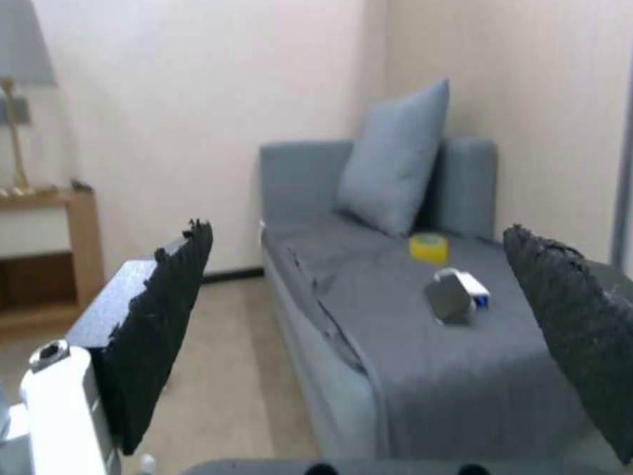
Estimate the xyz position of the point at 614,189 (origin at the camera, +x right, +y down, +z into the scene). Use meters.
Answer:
(0.782, -0.094, 0.875)

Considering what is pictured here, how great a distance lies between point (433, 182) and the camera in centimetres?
138.4

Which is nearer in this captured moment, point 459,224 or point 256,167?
point 459,224

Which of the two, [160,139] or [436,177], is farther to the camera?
[160,139]

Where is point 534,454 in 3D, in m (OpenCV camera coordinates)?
(0.417, 0.311, 0.643)

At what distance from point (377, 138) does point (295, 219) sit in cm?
51.0

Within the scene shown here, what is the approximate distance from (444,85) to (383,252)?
0.531 metres

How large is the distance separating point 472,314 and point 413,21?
1.402m

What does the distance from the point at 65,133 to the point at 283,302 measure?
4.327 ft

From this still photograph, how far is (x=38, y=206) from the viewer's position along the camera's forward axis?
1391 mm

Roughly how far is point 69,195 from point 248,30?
1.034 meters

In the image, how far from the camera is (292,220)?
5.525ft

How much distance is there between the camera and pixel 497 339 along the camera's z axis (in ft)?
2.125

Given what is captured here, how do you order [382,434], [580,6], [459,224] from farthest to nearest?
[459,224] → [580,6] → [382,434]

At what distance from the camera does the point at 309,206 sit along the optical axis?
1.848 meters

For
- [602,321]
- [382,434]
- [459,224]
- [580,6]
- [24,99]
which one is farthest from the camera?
[24,99]

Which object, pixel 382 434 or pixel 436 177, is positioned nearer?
pixel 382 434

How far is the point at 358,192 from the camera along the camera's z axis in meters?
1.551

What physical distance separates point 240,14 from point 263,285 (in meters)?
1.083

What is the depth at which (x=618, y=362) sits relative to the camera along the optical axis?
7.1 centimetres

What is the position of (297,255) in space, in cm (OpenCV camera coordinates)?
(-6.0, 4.5, 111.7)

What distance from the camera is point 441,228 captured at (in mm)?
1354

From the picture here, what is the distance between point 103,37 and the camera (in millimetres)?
1655
